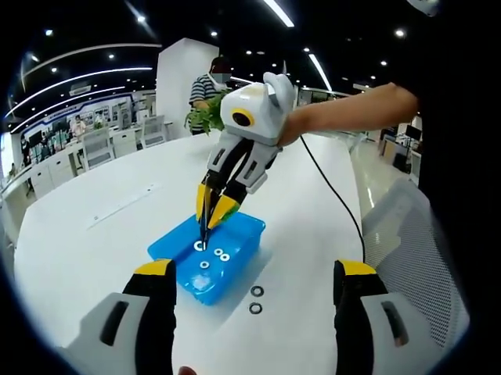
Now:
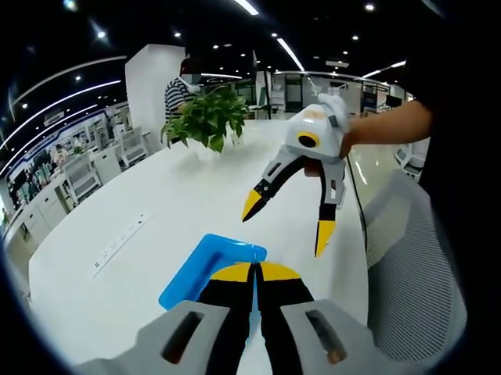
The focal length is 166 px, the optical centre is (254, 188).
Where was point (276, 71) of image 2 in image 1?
[304, 87]
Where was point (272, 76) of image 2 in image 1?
[299, 90]
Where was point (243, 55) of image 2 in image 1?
[274, 65]
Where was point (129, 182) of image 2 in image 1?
[142, 159]
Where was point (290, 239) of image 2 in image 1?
[290, 226]
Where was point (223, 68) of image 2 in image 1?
[253, 75]
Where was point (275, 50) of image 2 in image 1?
[306, 65]
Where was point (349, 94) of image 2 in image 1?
hidden
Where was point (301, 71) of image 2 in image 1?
[328, 90]
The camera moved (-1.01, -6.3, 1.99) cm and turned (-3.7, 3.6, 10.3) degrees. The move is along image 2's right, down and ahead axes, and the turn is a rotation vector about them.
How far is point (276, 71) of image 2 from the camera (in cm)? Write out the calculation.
Same point in image 1: (304, 87)
Lens distortion: too large to triangulate
Depth by eye ≈ 509.9 cm
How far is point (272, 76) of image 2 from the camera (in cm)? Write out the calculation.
Same point in image 1: (299, 90)
Lens distortion: too large to triangulate
Depth by eye ≈ 531.4 cm
